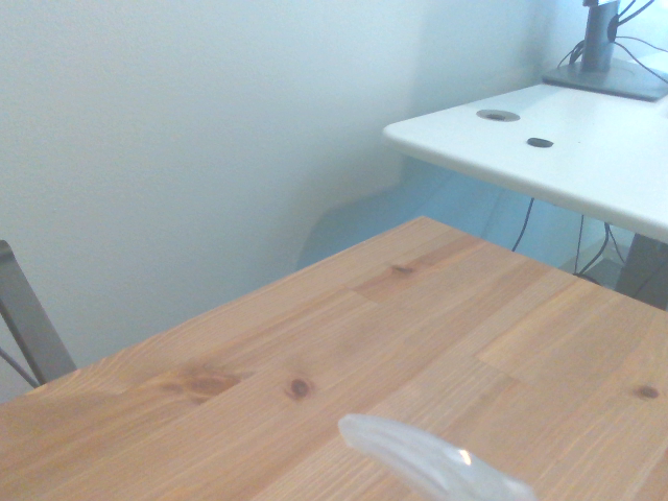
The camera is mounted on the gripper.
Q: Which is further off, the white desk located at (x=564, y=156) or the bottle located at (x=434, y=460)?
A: the white desk
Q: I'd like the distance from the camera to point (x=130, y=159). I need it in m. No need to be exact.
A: 0.78 metres
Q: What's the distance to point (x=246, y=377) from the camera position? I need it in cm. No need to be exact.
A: 46 centimetres
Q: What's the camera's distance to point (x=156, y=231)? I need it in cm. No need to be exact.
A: 85 centimetres
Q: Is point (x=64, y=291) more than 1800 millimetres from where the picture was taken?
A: no
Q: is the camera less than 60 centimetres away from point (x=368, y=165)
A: no
